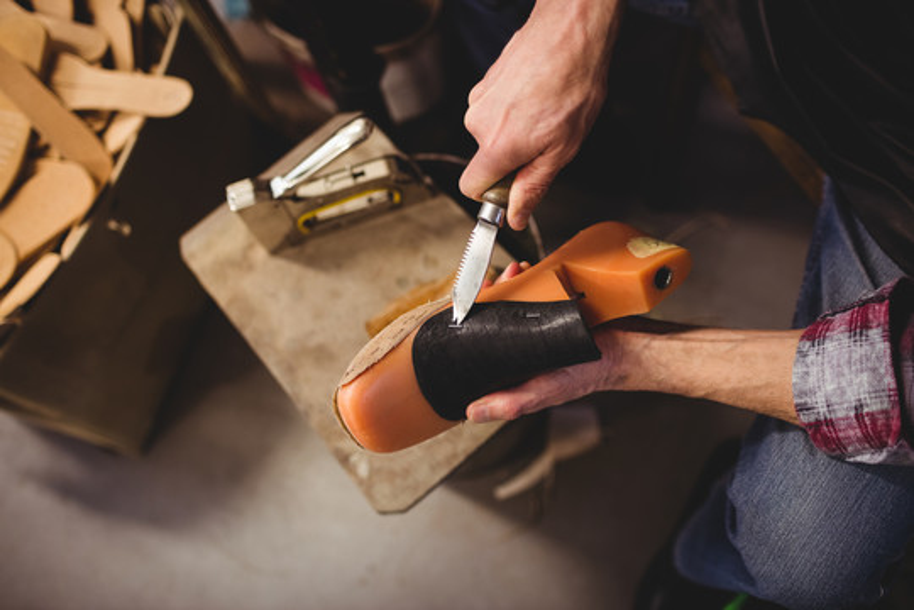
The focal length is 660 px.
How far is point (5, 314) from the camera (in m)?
0.596
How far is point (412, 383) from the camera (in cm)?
45.4
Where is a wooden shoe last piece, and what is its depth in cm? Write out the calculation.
Location: (561, 277)
Edge pixels: (337, 415), (676, 246)
Span in the image = sqrt((676 - 337)^2 + (415 - 246)^2) = 379 px
True span ≈ 26.2 cm
Distance = focal length * true span / span in the image = 660 * 26.2 / 379 = 45.6 cm
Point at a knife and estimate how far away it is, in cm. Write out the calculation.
Location: (479, 248)
Edge pixels: (454, 324), (510, 173)
Span in the image = sqrt((510 - 454)^2 + (324 - 173)^2) = 161 px
True span ≈ 10.9 cm
Distance = focal length * true span / span in the image = 660 * 10.9 / 161 = 44.7 cm
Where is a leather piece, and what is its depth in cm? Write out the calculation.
Location: (496, 349)
Edge pixels: (415, 373), (586, 326)
Span in the image = sqrt((586 - 415)^2 + (373 - 326)^2) = 177 px
True span ≈ 12.0 cm
Distance = focal length * true span / span in the image = 660 * 12.0 / 177 = 44.7 cm
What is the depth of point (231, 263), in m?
0.619
